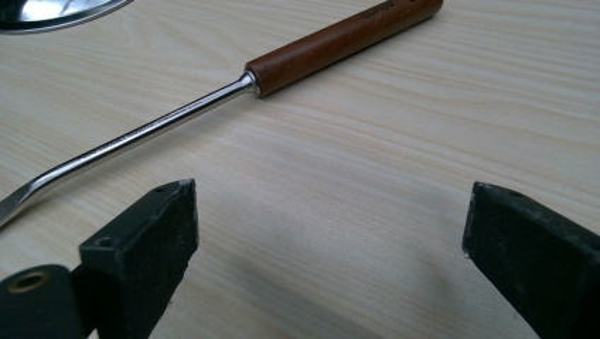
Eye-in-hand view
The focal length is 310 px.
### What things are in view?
A metal utensil with a brown handle, part of a shiny round object, and dark gripper jaws over a pale wood-grain surface.

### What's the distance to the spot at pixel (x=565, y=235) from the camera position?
About 6.1cm

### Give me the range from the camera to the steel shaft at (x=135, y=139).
About 13.4cm

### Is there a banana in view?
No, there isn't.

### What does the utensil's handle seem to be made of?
It seems to be made of wood.

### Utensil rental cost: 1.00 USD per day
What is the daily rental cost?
The daily rental cost is 1.00 USD.

